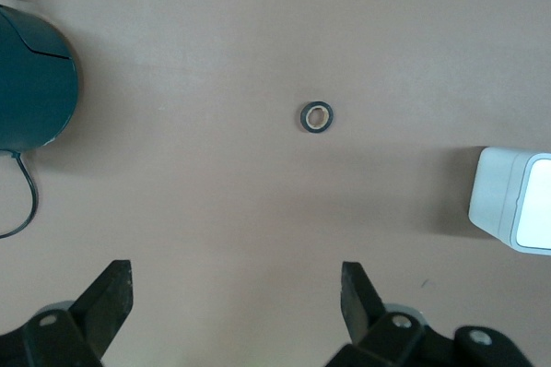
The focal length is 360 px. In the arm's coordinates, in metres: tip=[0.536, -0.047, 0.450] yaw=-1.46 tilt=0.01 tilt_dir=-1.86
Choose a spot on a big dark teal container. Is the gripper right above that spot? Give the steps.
Big dark teal container: pixel (7, 81)
Going straight down, the gripper lands at: (249, 161)
Error right in the image ≈ -0.287 m
Error up in the image ≈ 0.125 m
Image right, in the arm's axes = (cos(yaw), sin(yaw)) = (cos(-1.46), sin(-1.46)) = (0.111, -0.994)
Image up, in the arm's axes = (-sin(yaw), cos(yaw)) = (0.994, 0.111)
Move = error right * image right + error up * image up = -0.287 * (0.111, -0.994) + 0.125 * (0.994, 0.111) = (0.092, 0.299) m
Goal = tip + move = (0.536, -0.047) + (0.092, 0.299) = (0.628, 0.252) m
Length of the move = sqrt(0.092^2 + 0.299^2) = 0.313 m
Lined up (within 0.02 m)? 0.313 >= 0.02, so no
